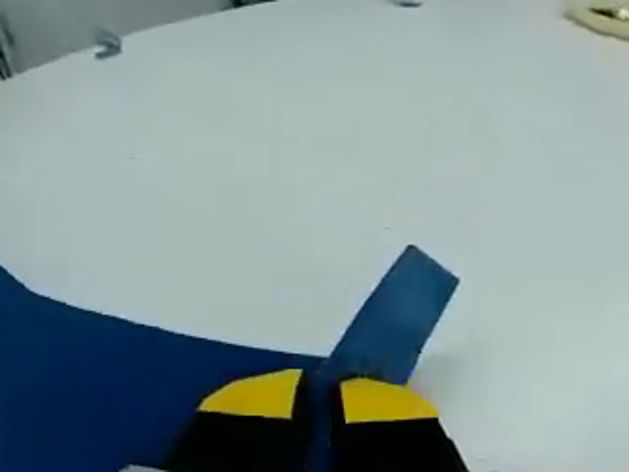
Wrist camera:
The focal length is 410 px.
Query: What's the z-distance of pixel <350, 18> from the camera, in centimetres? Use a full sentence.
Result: From where the picture was taken, pixel <350, 18> is about 65.0 cm away.
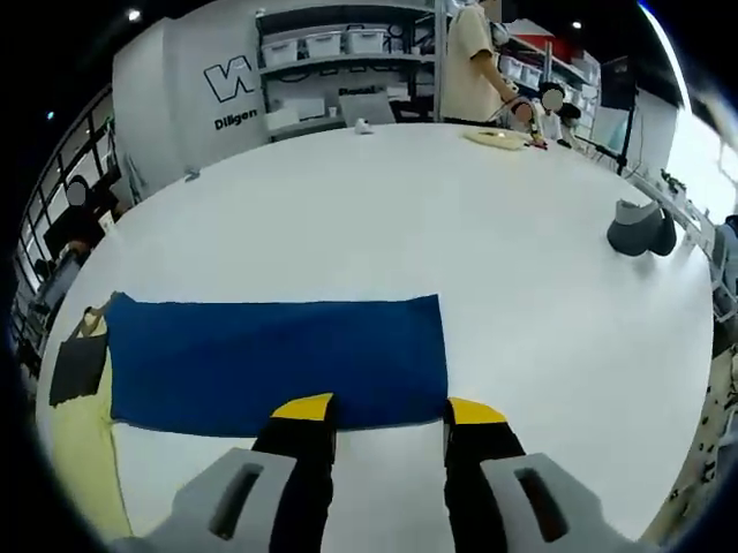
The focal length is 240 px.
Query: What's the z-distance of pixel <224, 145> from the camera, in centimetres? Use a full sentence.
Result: From where the picture was taken, pixel <224, 145> is about 177.5 cm away.
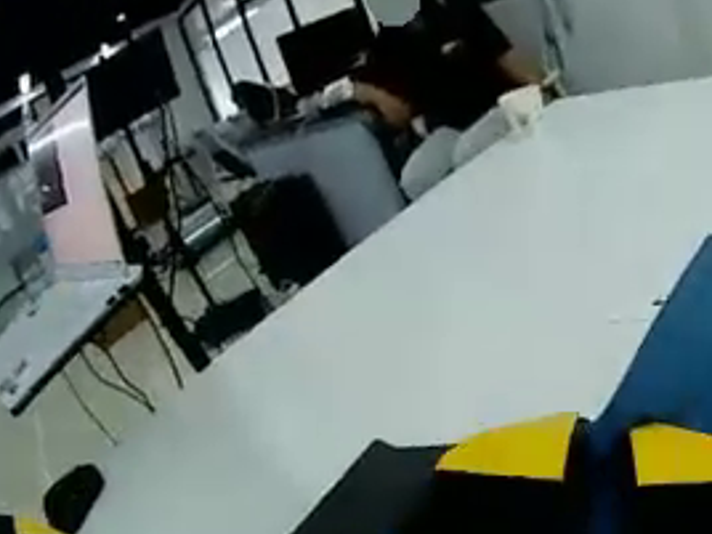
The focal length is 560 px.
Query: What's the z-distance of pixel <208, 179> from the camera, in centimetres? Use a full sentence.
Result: From where the picture was taken, pixel <208, 179> is about 474.1 cm away.
